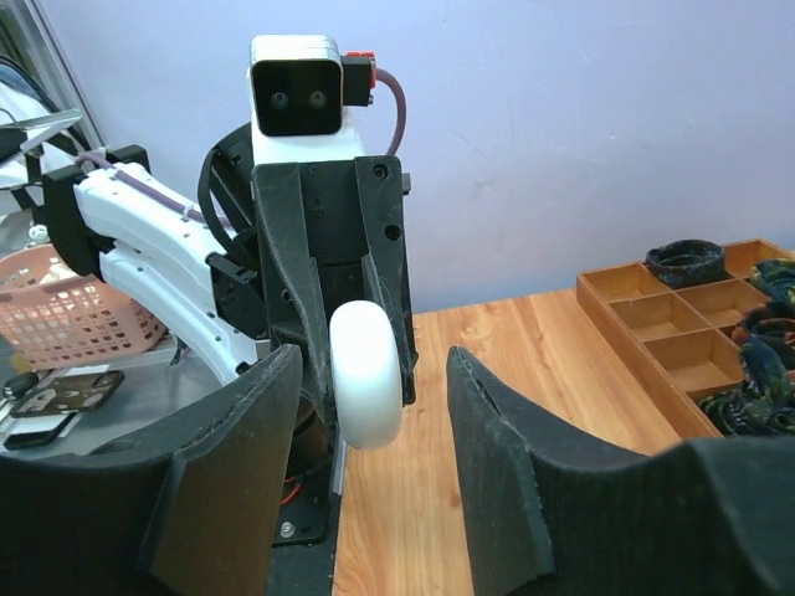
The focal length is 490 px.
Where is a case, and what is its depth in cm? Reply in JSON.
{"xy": [367, 374], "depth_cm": 14.0}
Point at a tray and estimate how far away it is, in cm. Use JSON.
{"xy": [621, 309], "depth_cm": 60.9}
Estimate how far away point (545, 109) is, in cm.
64.9
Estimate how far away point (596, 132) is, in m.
0.663
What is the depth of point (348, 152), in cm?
23.9
